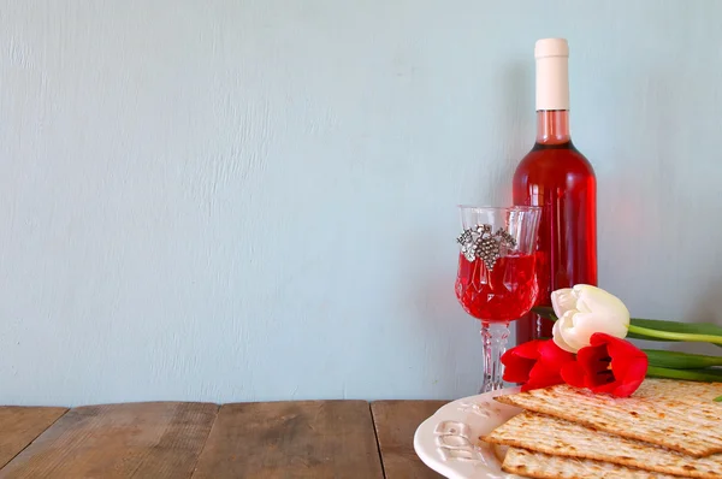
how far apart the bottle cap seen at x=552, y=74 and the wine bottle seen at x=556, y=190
10.2 cm

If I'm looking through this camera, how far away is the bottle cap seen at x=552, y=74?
103.7 cm

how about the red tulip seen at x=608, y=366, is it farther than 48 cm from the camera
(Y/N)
Y

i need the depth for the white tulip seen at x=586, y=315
94.1 cm

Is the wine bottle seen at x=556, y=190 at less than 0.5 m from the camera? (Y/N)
N

